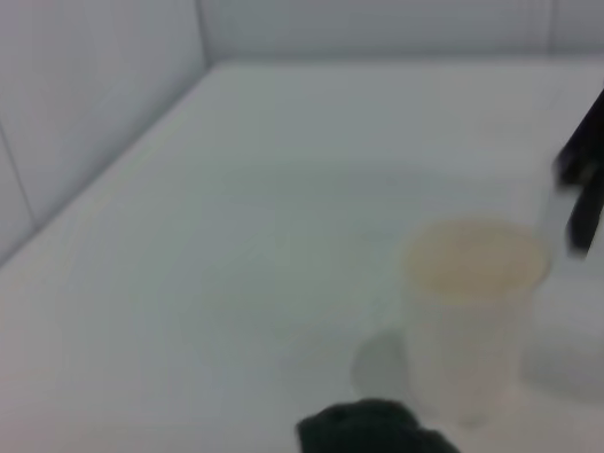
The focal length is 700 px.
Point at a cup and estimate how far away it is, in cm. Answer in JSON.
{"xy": [475, 272], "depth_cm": 36.6}
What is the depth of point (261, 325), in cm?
43.4
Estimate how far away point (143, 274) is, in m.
0.491
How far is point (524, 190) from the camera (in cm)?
53.8
